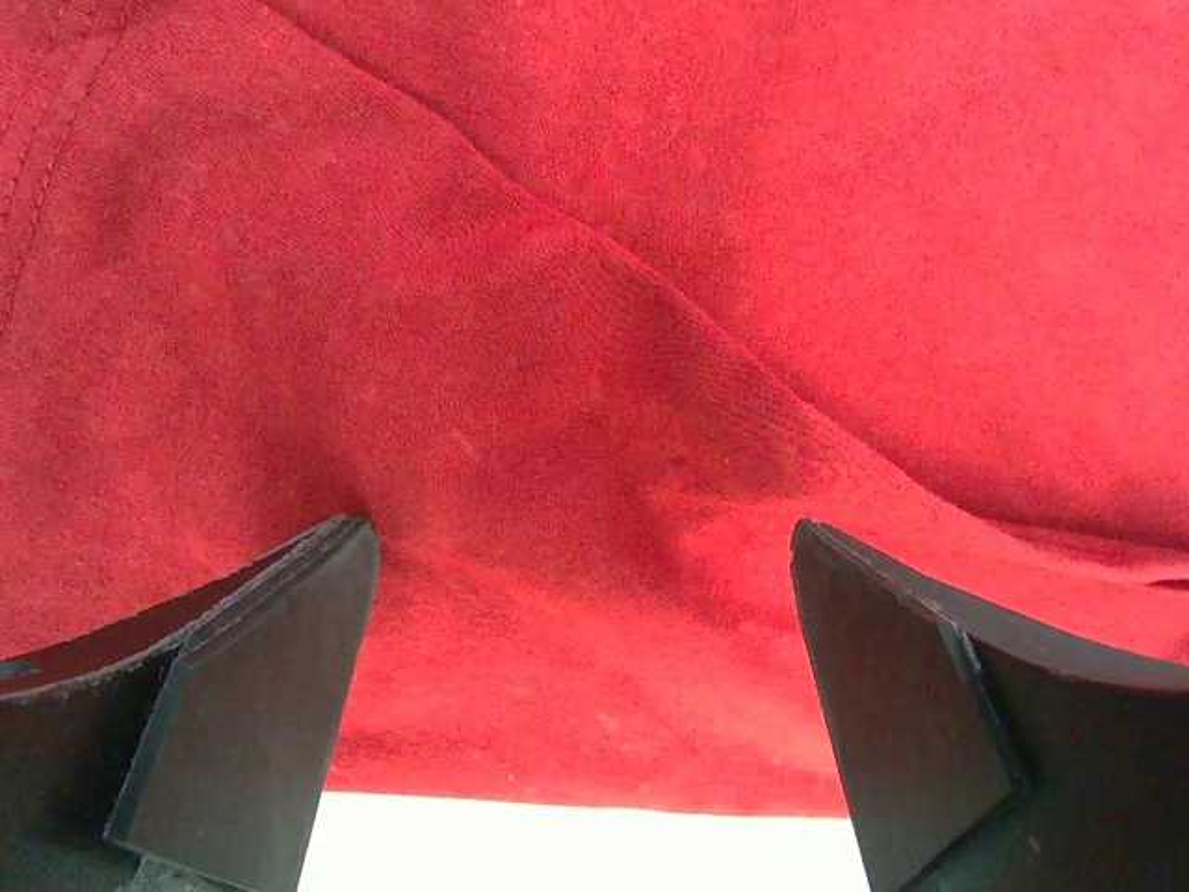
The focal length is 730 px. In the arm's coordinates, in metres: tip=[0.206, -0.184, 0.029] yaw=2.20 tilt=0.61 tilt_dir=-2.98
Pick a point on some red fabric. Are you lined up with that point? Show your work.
Red fabric: at (587, 292)
Going straight down, the gripper lands at: (569, 524)
Gap right in the image ~ 0.004 m
Gap up in the image ~ 0.048 m
Image right, in the arm's axes = (cos(yaw), sin(yaw)) = (cos(2.20), sin(2.20)) = (-0.589, 0.808)
Image up, in the arm's axes = (-sin(yaw), cos(yaw)) = (-0.808, -0.589)
Move = gap right * image right + gap up * image up = 0.004 * (-0.589, 0.808) + 0.048 * (-0.808, -0.589) = (-0.041, -0.025) m
Goal = tip + move = (0.206, -0.184) + (-0.041, -0.025) = (0.165, -0.209) m
Distance to move = sqrt((-0.041)**2 + (-0.025)**2) = 0.048 m
Lined up (within 0.02 m)? 0.048 >= 0.02, so no
